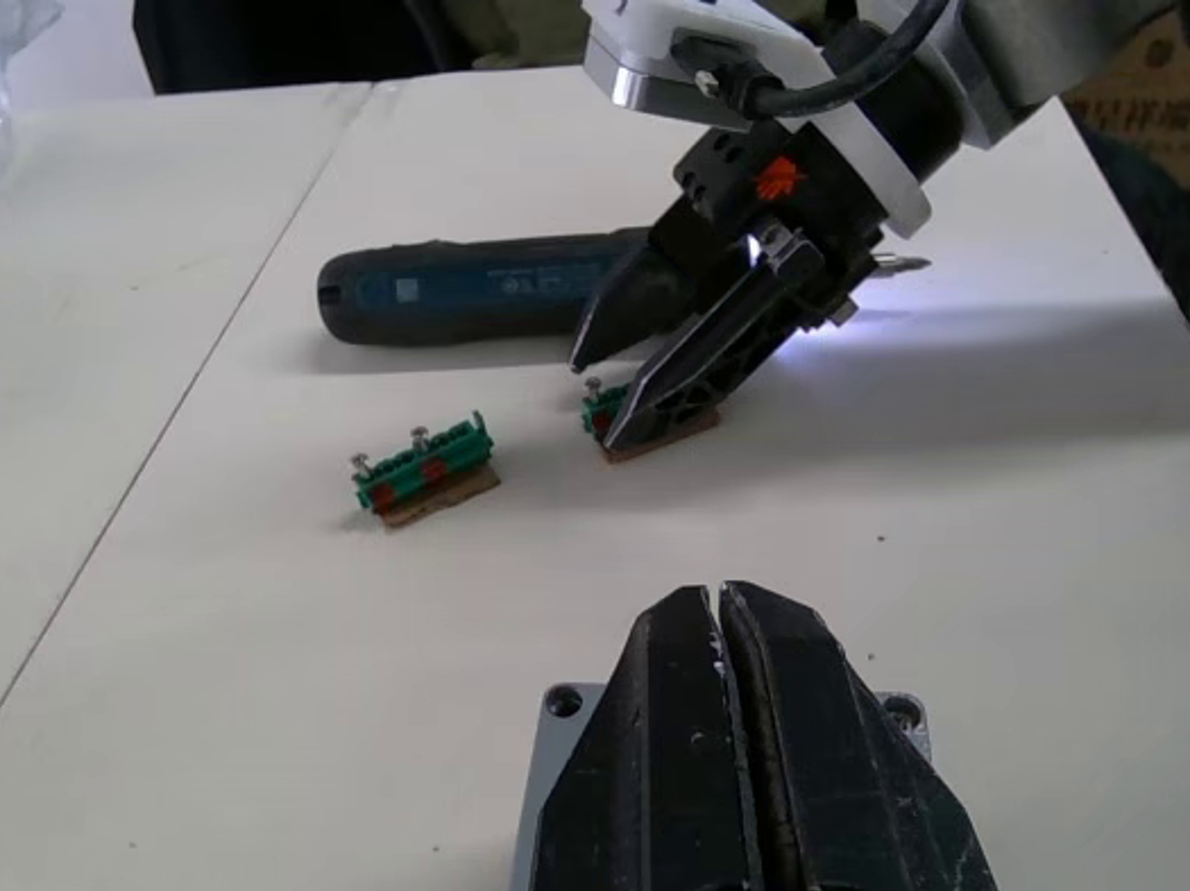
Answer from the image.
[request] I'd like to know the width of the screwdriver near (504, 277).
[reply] About 3.6 centimetres.
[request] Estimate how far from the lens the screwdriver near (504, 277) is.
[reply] About 33.0 centimetres.
